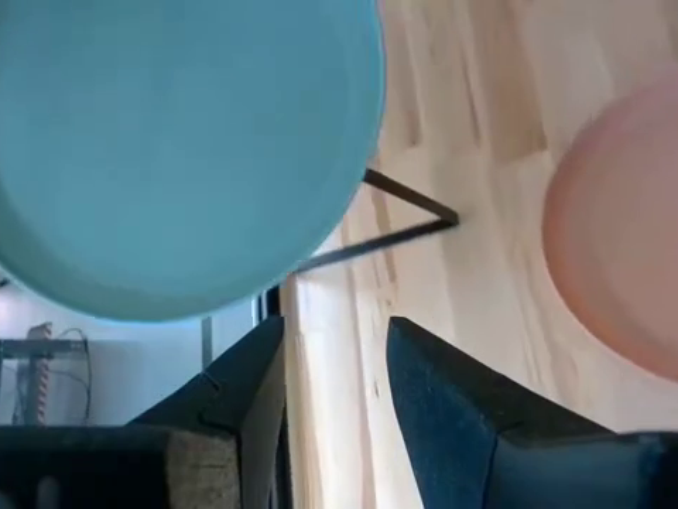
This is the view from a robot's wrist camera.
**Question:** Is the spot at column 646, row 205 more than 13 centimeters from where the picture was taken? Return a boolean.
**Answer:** True

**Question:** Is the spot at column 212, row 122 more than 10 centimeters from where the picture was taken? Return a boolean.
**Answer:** True

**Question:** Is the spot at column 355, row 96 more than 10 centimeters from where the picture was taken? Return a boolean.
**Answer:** True

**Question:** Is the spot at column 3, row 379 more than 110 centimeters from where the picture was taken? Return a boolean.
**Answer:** True

